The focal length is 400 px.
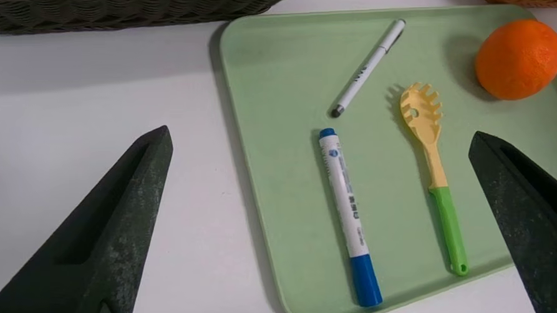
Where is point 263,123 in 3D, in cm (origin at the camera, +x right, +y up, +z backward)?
(-1.2, 2.8, -34.0)

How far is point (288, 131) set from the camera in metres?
0.34

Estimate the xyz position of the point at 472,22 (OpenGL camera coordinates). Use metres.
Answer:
(0.220, 0.152, -0.447)

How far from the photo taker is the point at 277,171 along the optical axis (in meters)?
0.33

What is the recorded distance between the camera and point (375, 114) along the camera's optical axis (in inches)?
14.67

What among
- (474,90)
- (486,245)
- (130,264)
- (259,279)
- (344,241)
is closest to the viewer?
(130,264)

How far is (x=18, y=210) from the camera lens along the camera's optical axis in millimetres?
276

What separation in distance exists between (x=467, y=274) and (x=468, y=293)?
1.6cm

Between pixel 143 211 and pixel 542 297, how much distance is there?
0.306 ft

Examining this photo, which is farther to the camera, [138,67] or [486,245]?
[486,245]

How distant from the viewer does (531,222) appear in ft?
0.29

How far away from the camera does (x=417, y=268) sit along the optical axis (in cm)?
33.7

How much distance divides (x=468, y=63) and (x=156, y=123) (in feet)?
1.08

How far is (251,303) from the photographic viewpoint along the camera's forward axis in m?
0.30

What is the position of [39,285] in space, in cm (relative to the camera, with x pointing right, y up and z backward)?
(-4.0, -2.2, -6.8)

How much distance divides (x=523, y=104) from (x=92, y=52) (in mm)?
430

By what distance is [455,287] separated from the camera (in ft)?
1.09

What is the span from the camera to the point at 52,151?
0.29m

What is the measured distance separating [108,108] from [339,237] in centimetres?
20.8

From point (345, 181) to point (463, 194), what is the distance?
12.8cm

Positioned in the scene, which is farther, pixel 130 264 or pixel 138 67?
pixel 138 67

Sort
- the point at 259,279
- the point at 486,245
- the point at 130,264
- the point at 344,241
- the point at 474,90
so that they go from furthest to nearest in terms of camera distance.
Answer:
the point at 474,90 > the point at 486,245 > the point at 344,241 > the point at 259,279 > the point at 130,264

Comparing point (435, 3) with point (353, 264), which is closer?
point (353, 264)
